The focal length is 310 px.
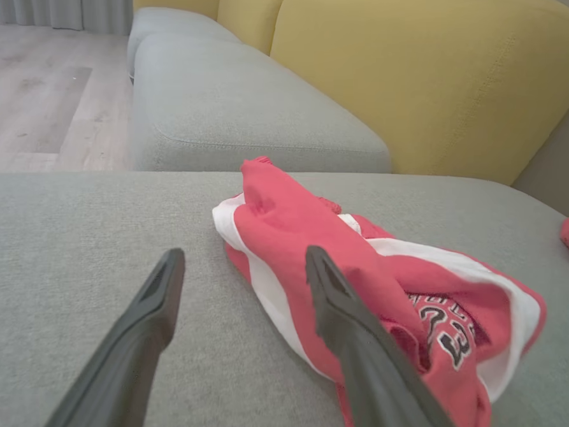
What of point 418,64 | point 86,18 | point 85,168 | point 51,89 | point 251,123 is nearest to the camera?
point 251,123

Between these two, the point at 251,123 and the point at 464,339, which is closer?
the point at 464,339

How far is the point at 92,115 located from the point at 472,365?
1.601 meters

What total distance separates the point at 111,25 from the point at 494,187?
364.1 cm

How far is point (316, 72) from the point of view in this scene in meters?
1.148

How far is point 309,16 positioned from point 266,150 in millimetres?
863

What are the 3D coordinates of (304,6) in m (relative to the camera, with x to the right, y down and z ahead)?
(0.076, -0.801, 1.248)

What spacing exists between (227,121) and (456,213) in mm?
422

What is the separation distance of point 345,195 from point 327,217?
206mm

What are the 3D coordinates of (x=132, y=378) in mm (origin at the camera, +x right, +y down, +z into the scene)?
(-31, 34, 58)

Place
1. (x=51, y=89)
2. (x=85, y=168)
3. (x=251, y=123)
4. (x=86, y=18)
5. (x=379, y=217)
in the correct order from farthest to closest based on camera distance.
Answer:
(x=86, y=18), (x=51, y=89), (x=85, y=168), (x=251, y=123), (x=379, y=217)

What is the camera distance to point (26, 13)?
2603 millimetres

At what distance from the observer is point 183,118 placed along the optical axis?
0.590 m

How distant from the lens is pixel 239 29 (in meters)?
1.878

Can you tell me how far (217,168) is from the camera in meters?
0.576

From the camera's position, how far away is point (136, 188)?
31.7 centimetres

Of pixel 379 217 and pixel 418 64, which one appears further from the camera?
pixel 418 64

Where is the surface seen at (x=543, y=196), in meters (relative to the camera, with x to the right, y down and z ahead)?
(0.623, -0.040, 0.817)

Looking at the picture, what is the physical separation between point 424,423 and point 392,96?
87.0 centimetres

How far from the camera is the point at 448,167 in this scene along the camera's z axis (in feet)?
2.436

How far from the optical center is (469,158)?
73.2 cm

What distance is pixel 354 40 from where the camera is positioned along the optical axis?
968 millimetres
